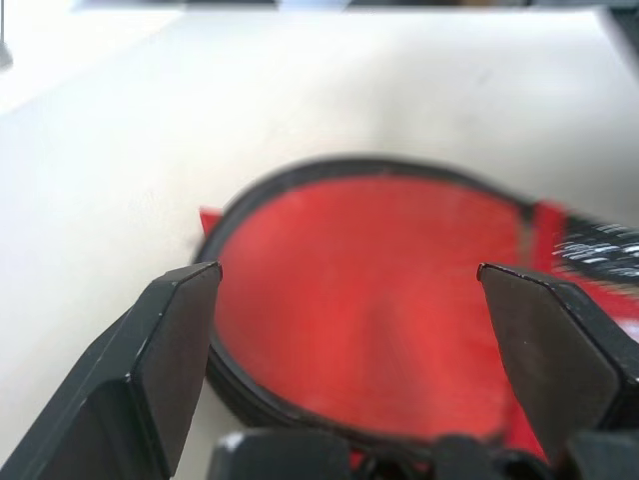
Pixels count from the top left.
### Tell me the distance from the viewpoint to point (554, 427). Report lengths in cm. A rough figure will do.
approx. 7 cm

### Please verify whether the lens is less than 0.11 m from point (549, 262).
no

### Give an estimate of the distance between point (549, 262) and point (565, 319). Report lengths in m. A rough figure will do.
approx. 0.11 m

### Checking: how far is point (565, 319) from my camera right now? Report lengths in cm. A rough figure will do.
approx. 7 cm

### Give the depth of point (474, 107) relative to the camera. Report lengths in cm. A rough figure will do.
approx. 32 cm

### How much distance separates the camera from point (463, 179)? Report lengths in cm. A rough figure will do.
approx. 22 cm

